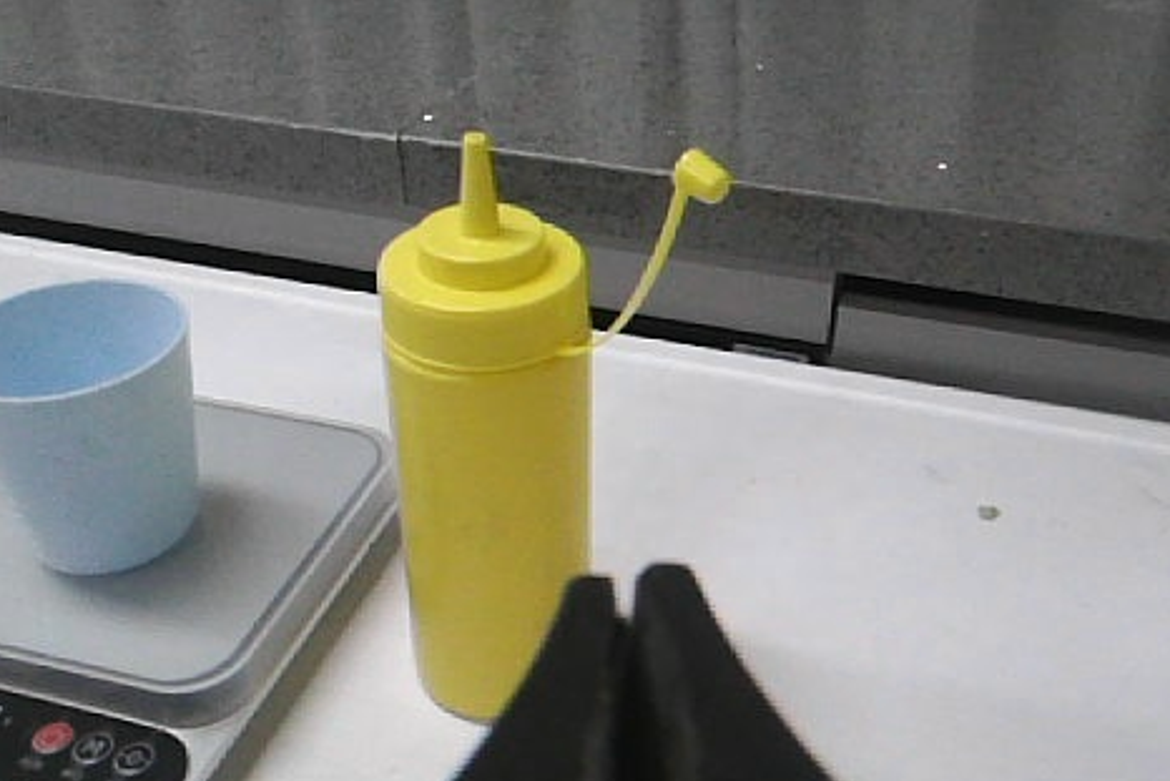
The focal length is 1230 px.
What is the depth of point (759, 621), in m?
0.467
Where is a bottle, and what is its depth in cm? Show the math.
Location: (488, 282)
Opposite edges: (395, 434), (590, 414)
Size in pixels = sqrt((590 - 395)**2 + (434 - 414)**2) = 196 px
True size ~ 5.9 cm
Depth = focal length * true size / size in pixels = 1230 * 5.9 / 196 = 37.0 cm
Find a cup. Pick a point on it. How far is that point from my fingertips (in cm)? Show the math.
Where the fingertips would meet: at (659, 667), depth ~ 11.7 cm
Cup: at (36, 413), depth ~ 37.8 cm
Ahead = object depth - fingertip depth = 37.8 - 11.7 = 26.1 cm
Right of the fingertips ~ -18.2 cm
Down from the fingertips ~ -0.6 cm
Distance = sqrt(ahead**2 + right**2 + down**2) = sqrt(26.1**2 + (-18.2)**2 + (-0.6)**2) = 31.8 cm
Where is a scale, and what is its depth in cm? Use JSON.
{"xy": [36, 719], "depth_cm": 39.5}
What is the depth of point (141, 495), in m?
0.412
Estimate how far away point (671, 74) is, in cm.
70.7
